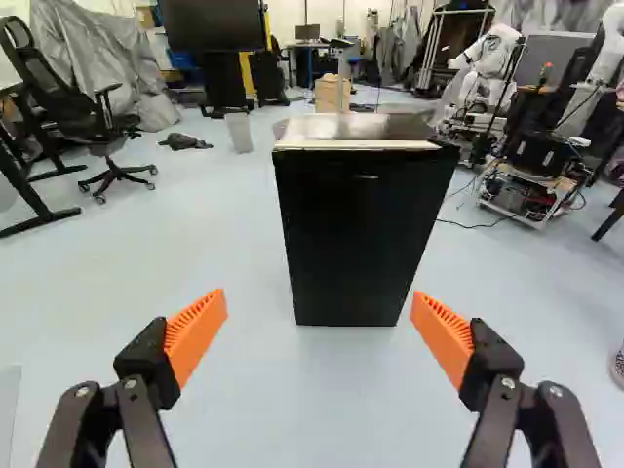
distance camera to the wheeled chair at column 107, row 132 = 60.3 inches.
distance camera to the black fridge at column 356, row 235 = 28.2 inches.
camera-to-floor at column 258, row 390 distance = 33.4 inches.
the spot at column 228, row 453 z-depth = 27.9 inches.
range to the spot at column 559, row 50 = 89.8 inches.
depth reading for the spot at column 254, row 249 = 57.0 inches.
